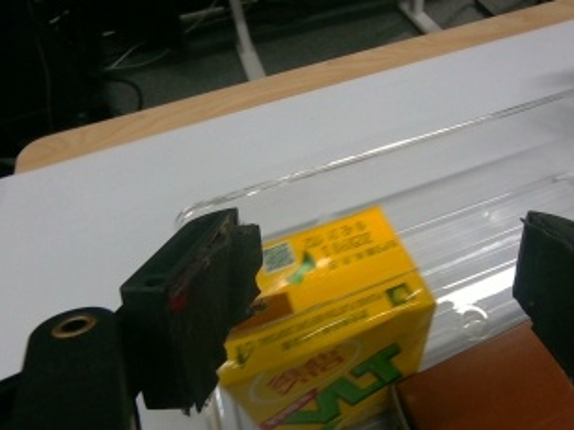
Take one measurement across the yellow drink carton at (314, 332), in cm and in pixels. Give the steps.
Physical span ≈ 6.2 cm
Endpoints: (223, 385), (419, 273)
Span in the image = √((419 - 223)² + (385 - 273)²) = 226 px
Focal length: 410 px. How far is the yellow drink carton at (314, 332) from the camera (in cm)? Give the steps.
Distance = focal length · physical span / span in the image = 410 · 6.2 / 226 = 11.2 cm
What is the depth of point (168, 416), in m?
0.207
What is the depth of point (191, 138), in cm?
34.8
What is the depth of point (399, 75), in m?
0.390
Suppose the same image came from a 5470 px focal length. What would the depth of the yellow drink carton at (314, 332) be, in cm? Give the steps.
Distance = focal length · physical span / span in the image = 5470 · 6.2 / 226 = 150.1 cm
